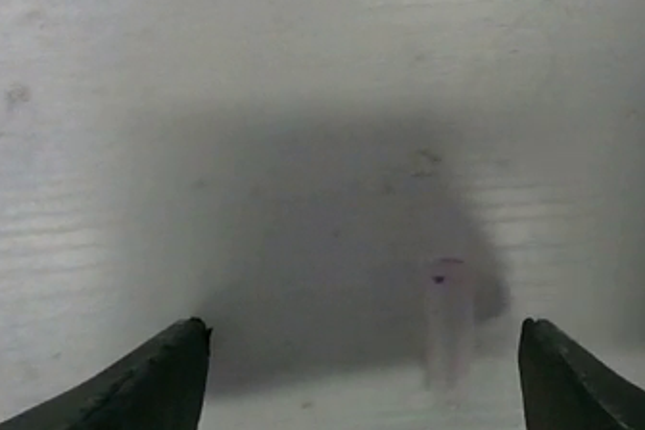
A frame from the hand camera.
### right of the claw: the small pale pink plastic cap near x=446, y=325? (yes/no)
Yes

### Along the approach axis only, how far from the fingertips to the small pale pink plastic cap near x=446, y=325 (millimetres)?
Along where the gripper points, the separation between its tips and the small pale pink plastic cap near x=446, y=325 is 8 mm.

